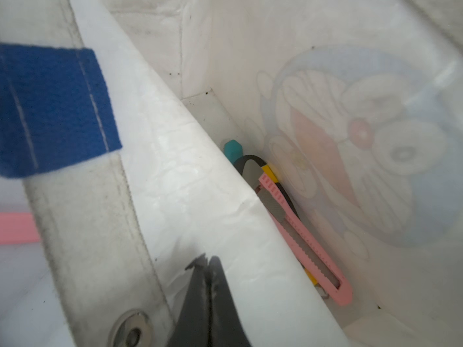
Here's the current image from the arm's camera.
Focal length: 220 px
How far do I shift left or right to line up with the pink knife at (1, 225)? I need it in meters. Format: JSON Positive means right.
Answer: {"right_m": -0.205}
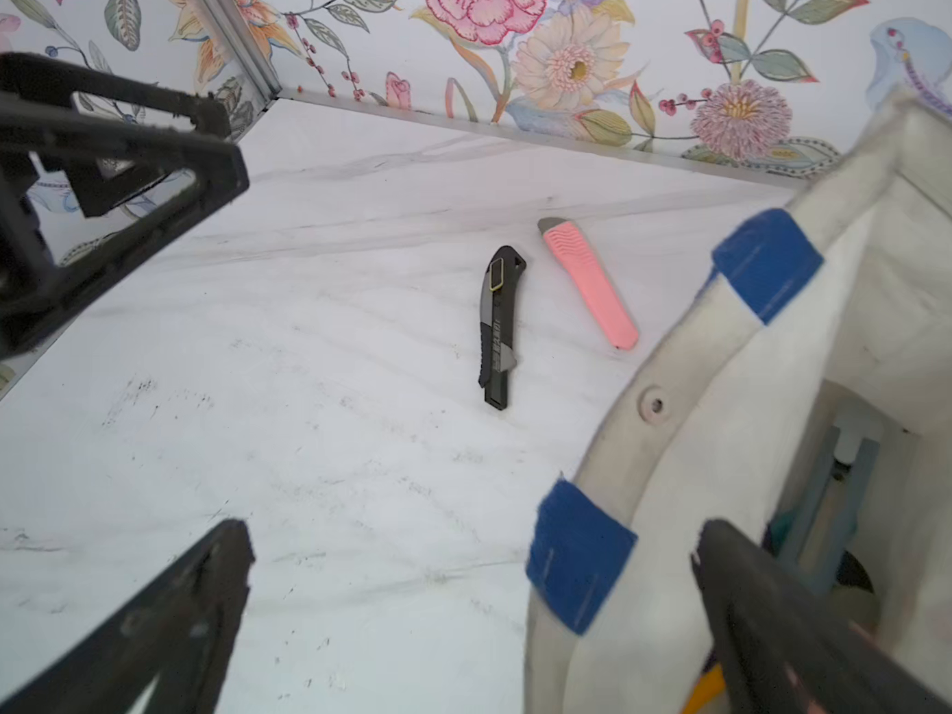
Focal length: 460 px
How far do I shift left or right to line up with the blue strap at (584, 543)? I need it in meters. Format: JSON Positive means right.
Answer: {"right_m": 0.039}
